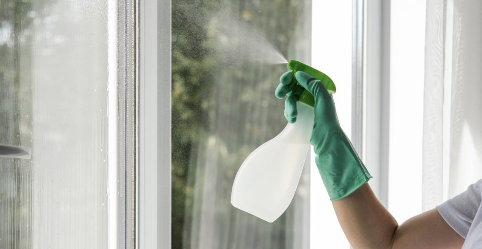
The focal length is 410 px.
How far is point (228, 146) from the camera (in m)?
0.760
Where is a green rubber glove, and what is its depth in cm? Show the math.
Pixel: (325, 137)
Endpoints: (292, 72), (353, 191)
Size in the image = sqrt((353 - 292)^2 + (191 - 72)^2) = 134 px
Physical size: about 22.4 cm
Distance = focal length * physical size / size in the image = 410 * 22.4 / 134 = 68.5 cm
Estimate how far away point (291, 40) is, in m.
0.867
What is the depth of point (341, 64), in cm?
93.4
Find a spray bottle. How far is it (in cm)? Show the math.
Pixel: (278, 159)
Endpoints: (253, 213), (320, 73)
Size in the image = sqrt((320 - 253)^2 + (213 - 73)^2) = 155 px
Physical size: about 24.7 cm
Distance = focal length * physical size / size in the image = 410 * 24.7 / 155 = 65.3 cm
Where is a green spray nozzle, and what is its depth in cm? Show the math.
Pixel: (314, 73)
Endpoints: (287, 63), (333, 94)
Size in the image = sqrt((333 - 287)^2 + (94 - 63)^2) = 55 px
Physical size: about 8.9 cm
Distance = focal length * physical size / size in the image = 410 * 8.9 / 55 = 66.3 cm
